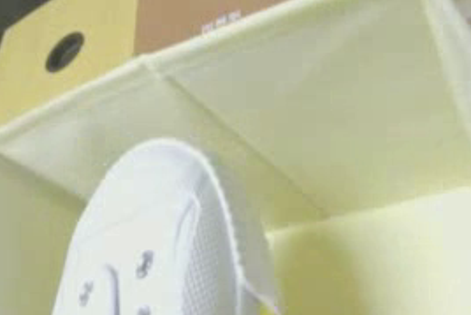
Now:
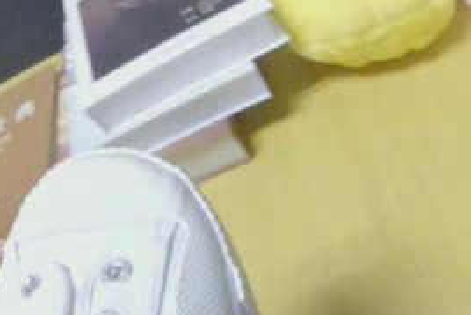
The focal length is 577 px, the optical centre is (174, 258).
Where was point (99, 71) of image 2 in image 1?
out of view
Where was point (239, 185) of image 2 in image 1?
out of view
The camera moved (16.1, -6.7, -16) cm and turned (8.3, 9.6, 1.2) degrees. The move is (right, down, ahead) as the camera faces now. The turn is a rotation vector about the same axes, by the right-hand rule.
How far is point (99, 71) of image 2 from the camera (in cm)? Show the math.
In image 1: out of view, so can't triangulate
Estimated depth ≈ 43.9 cm
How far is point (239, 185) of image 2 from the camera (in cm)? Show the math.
In image 1: out of view, so can't triangulate
Estimated depth ≈ 46.2 cm
